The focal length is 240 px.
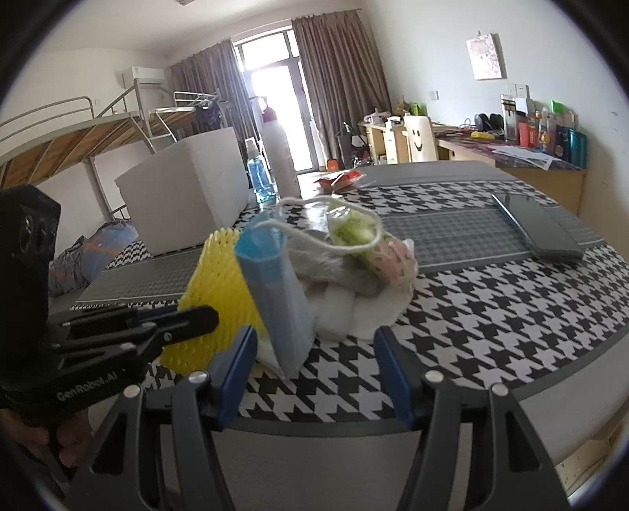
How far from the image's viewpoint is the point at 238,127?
3210 mm

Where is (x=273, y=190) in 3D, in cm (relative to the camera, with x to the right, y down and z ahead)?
(-8.2, -15.4, 45.8)

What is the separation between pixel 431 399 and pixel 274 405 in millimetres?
95

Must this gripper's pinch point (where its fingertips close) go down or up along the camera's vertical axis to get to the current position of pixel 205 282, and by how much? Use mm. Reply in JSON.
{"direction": "up", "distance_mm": 26}

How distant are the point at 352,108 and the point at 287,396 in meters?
3.928

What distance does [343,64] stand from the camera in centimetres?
265.7

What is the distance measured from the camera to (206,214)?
1.045 feet

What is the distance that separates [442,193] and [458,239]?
0.145 meters

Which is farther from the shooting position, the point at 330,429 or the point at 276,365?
the point at 276,365

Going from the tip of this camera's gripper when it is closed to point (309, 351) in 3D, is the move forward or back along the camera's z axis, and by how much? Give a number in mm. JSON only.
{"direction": "forward", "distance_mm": 21}

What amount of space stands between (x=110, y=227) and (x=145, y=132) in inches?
38.92

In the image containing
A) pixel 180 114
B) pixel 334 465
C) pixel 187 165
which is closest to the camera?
pixel 334 465

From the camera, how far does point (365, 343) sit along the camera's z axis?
0.150 metres

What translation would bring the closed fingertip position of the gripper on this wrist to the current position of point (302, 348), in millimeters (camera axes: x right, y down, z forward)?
(-8, 10, 6)

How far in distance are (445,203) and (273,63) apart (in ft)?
13.599

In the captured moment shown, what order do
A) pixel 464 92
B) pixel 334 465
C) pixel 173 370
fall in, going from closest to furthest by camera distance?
pixel 334 465 → pixel 173 370 → pixel 464 92

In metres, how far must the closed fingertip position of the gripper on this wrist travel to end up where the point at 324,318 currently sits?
0.032

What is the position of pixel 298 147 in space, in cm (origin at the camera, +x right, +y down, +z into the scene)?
(-27.8, -198.7, 363.5)

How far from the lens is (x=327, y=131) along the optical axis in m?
3.289

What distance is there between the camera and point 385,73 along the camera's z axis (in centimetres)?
257.7

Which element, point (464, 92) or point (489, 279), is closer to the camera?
point (489, 279)

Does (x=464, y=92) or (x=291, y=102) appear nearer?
(x=464, y=92)

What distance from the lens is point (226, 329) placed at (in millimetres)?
147

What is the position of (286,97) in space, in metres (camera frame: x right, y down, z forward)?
(-0.459, -2.736, 3.146)

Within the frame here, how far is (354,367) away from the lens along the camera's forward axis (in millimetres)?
136

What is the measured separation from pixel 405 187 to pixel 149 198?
41.7cm

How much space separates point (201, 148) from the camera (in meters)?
0.285
